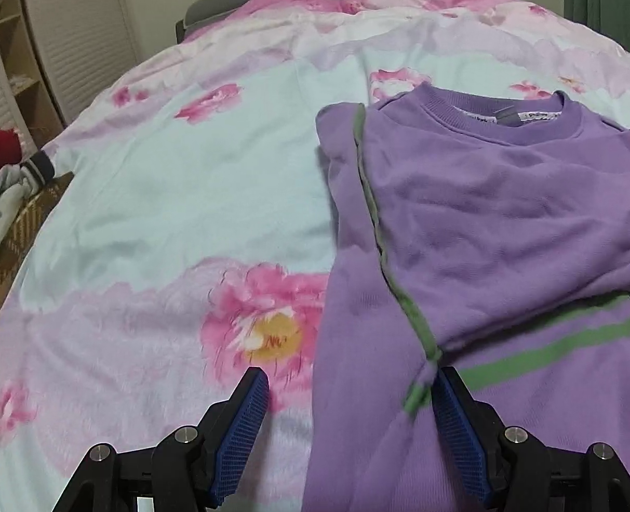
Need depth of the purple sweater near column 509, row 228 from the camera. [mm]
It's 121 millimeters away.
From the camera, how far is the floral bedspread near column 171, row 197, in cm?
Its depth is about 21.9 centimeters.
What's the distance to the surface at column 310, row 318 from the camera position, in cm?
Somewhere near 15.0 centimeters.
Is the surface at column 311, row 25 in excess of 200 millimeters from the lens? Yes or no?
yes
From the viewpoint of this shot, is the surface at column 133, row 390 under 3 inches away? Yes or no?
no
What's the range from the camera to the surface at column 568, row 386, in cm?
About 8.1 centimeters from the camera.
